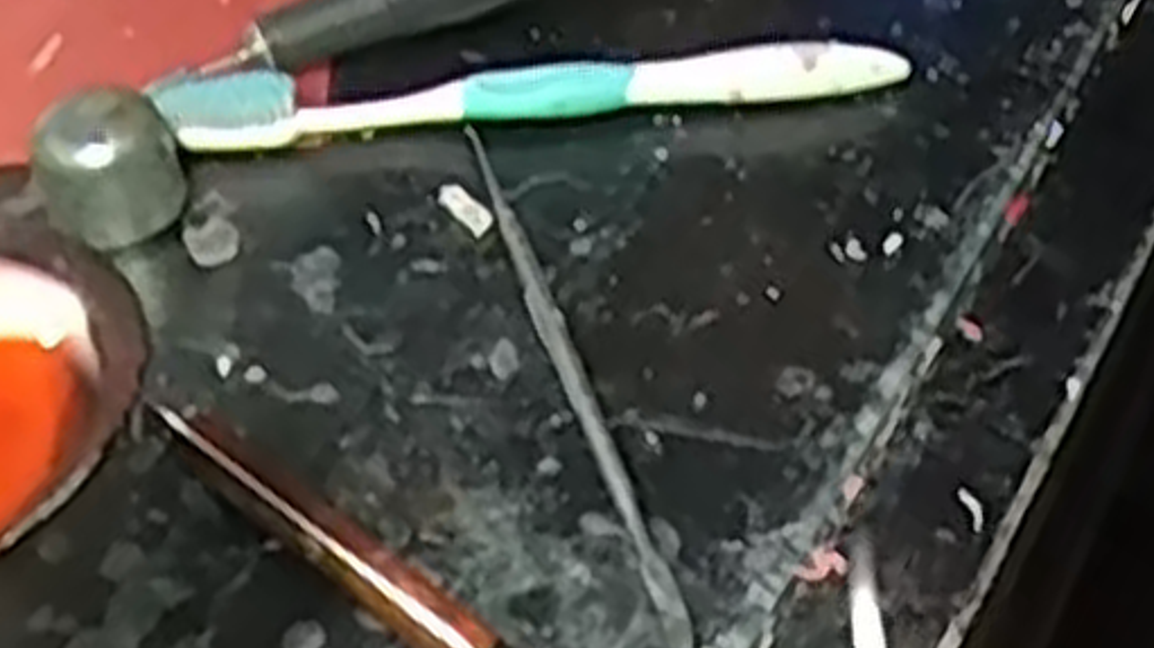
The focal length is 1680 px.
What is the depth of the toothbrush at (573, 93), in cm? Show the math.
Edge pixels: (161, 121), (893, 56)
Real size across the view ≈ 18.7 cm
Size in the image = √((893 - 161)² + (121 - 56)²) = 735 px
Distance from the camera = focal length × real size / size in the image = 1680 × 18.7 / 735 = 42.7 cm
